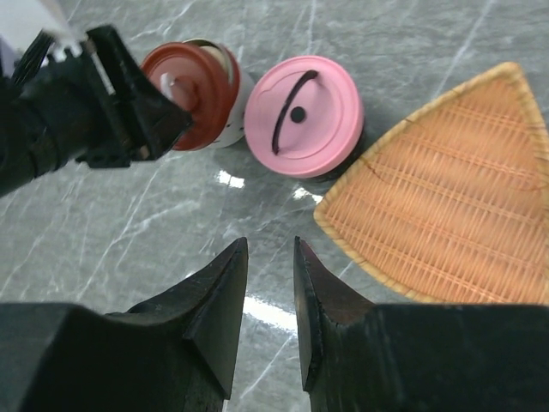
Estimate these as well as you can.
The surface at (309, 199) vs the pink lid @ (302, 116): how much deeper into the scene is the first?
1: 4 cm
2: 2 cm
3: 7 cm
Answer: 3
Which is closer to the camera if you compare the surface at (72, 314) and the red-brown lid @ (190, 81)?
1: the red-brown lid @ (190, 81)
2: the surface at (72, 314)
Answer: 2
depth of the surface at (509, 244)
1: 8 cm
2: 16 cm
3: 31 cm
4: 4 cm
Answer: 3
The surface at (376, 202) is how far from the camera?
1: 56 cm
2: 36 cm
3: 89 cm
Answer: 2
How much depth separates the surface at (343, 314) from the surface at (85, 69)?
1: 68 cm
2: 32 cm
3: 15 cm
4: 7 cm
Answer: 3
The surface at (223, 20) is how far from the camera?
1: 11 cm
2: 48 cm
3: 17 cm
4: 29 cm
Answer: 2
